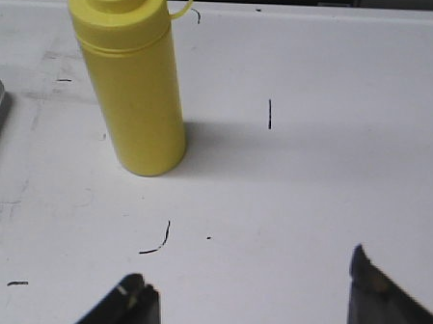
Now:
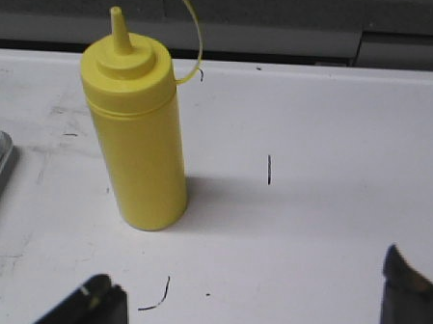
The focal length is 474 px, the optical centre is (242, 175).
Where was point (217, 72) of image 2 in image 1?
[214, 14]
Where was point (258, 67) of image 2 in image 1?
[258, 9]
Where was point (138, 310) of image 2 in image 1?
[139, 253]
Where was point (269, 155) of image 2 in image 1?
[270, 100]
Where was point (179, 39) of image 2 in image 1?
out of view
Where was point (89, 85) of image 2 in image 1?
[78, 19]
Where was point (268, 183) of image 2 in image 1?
[269, 128]
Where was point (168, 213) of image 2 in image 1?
[166, 158]
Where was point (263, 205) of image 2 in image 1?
[263, 151]
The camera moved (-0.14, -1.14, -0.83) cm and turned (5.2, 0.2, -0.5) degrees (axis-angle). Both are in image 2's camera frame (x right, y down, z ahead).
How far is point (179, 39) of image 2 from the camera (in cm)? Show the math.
Same point in image 1: out of view, so can't triangulate
Depth by eye ≈ 55.9 cm
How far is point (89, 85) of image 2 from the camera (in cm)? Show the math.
Same point in image 1: (78, 19)
Lens distortion: small
Corrected for the turn = (78, 19) rotated by (-5.2, -0.2, 0.5) degrees = (81, 64)
Parallax in y = 64 − 85 = -21 px
Pixels from centre = 64 − 175 = -111 px
Depth = (focal length × move down − pixels from centre × move ahead) ÷ parallax = (474 × (-1.14) − (-111) × (-0.83)) ÷ (-21) = (-540.36 − 92.13) ÷ (-21) = -632.49 ÷ (-21) = 30.1 cm
